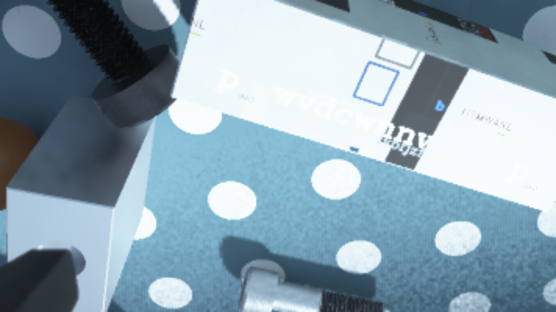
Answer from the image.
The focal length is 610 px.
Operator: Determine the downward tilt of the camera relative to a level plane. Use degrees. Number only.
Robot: 56
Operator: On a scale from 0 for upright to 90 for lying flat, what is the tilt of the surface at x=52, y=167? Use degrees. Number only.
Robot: 0
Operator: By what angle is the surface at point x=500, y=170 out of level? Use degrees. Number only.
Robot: 0
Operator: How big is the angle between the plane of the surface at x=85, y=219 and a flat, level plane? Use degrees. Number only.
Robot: 0
